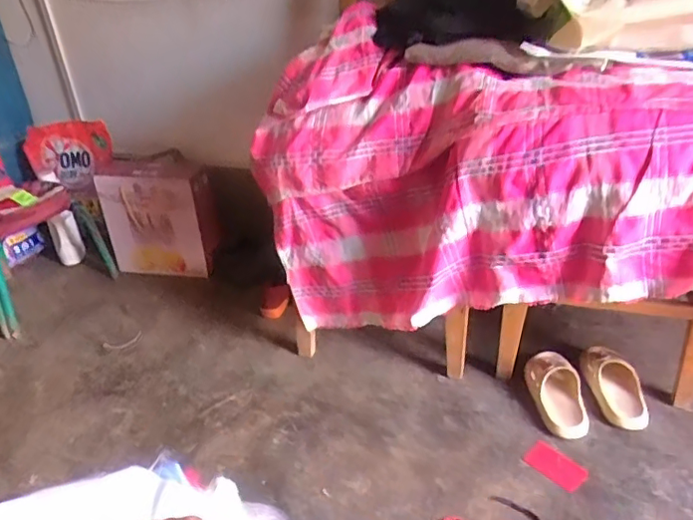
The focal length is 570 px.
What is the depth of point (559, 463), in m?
1.009
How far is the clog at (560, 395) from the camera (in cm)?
116.5
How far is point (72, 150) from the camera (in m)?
1.696
